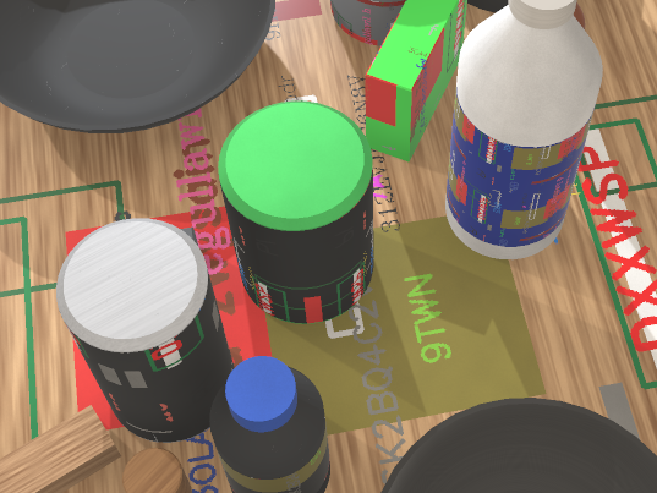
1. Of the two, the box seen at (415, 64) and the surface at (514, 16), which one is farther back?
box seen at (415, 64)
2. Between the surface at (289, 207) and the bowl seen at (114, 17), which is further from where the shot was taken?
bowl seen at (114, 17)
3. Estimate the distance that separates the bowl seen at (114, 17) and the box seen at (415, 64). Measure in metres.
0.216
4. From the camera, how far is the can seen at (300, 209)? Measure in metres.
0.546
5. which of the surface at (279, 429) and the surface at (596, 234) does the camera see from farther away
surface at (596, 234)
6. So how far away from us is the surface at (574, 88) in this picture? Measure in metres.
0.533
